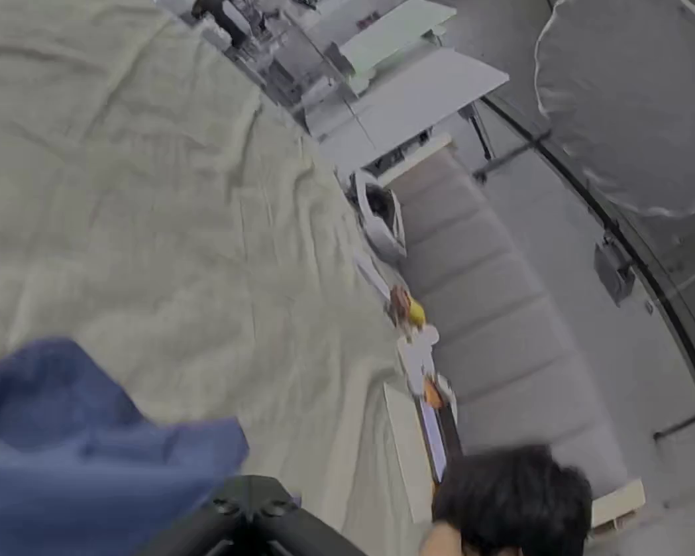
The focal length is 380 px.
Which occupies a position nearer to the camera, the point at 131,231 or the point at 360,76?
the point at 131,231

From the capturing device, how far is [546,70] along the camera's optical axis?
113.6 cm

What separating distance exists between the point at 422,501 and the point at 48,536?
524 mm

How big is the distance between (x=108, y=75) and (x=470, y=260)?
2.964 feet

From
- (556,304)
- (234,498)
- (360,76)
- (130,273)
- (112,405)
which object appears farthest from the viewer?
(360,76)

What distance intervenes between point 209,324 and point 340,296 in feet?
1.04

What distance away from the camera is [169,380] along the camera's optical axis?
0.21m

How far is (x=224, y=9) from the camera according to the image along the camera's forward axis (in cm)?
303.2

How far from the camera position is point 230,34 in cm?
318.0

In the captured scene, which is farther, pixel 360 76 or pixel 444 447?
pixel 360 76

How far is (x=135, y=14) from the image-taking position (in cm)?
48.8

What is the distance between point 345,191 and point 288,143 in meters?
0.27

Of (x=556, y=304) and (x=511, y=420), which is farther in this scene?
(x=556, y=304)

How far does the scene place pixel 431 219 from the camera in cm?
112.0

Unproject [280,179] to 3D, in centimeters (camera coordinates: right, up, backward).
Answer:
(-10.8, 16.7, -61.8)

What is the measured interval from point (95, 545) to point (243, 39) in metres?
4.17

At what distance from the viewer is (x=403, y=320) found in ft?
2.82

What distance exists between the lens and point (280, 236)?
19.28 inches

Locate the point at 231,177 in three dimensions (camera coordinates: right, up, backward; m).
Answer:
(-0.142, 0.130, -0.452)

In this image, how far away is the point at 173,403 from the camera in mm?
201

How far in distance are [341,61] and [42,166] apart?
3.93 meters

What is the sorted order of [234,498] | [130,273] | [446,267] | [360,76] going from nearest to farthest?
[234,498] < [130,273] < [446,267] < [360,76]

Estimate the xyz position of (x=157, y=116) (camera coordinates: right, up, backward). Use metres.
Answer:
(-0.203, 0.190, -0.364)
